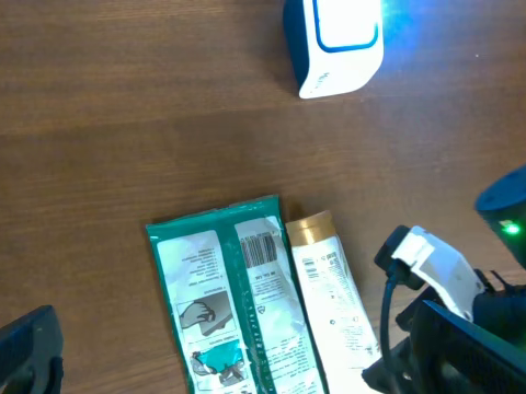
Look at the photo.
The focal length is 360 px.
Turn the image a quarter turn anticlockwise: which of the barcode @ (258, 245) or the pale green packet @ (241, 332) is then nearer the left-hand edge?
the barcode
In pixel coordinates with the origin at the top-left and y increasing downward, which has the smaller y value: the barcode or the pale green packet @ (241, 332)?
the barcode
